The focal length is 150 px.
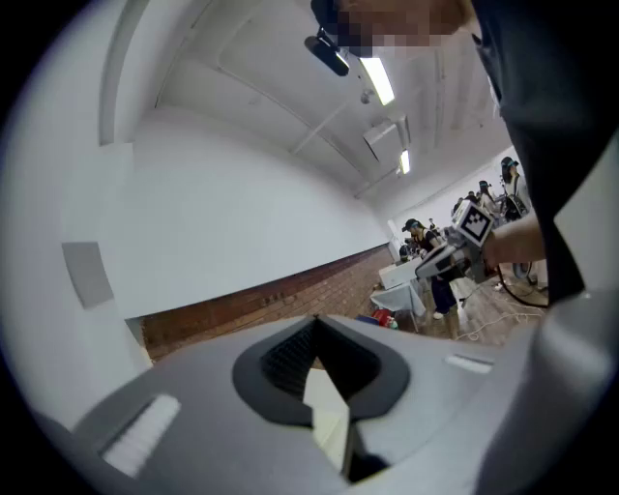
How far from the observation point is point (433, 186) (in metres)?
2.999

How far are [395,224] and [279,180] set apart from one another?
3808 mm

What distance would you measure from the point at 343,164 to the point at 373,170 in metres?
1.030

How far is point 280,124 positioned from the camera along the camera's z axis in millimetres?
1435

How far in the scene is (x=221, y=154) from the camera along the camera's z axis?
37.19 inches

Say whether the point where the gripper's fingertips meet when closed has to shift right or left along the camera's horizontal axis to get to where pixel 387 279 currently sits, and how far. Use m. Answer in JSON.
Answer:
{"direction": "right", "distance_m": 1.072}

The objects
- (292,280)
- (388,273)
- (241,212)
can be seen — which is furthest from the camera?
(388,273)

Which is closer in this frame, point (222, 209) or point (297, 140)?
point (222, 209)

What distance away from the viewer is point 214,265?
0.627 metres

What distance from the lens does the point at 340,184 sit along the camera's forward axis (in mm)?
2936

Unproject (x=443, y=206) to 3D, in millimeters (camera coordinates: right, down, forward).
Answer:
(3534, -1074, 2991)

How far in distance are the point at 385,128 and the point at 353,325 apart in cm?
283.1

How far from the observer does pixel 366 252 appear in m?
2.649

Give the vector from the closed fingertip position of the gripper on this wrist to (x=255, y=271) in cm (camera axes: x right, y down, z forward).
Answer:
(-33.1, 9.1, 68.2)

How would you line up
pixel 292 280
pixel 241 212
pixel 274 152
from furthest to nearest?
pixel 274 152 → pixel 292 280 → pixel 241 212

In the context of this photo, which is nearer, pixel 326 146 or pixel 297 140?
pixel 297 140

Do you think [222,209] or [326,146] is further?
[326,146]

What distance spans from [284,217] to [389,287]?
1733 millimetres

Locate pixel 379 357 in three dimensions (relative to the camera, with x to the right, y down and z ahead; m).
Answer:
(0.032, 0.053, 0.054)

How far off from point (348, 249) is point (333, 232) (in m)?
0.306

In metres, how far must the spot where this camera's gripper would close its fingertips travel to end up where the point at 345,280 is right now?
1.706

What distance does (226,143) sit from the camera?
1037mm

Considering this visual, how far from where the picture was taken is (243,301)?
2.624ft

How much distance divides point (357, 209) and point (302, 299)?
2.418 meters

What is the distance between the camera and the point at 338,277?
1.643m

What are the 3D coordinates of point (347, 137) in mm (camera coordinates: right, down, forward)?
(593, -1799, 2012)

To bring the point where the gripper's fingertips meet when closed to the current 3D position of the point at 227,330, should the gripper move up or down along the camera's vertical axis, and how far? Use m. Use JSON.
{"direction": "down", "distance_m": 0.406}
